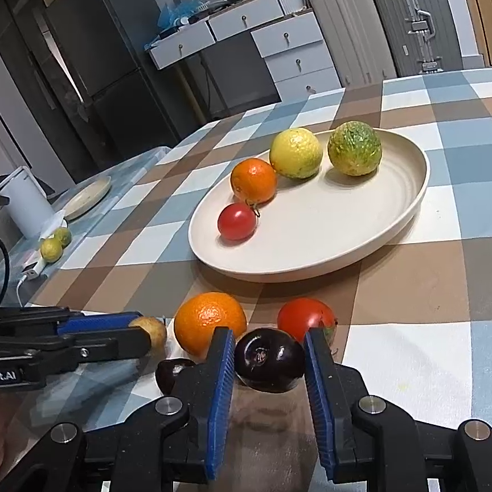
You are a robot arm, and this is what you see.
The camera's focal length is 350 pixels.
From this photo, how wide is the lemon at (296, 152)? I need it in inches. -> 2
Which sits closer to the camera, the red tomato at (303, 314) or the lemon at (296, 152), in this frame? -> red tomato
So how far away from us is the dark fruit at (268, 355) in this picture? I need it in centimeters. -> 11
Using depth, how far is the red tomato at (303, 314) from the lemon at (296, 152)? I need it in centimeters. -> 17
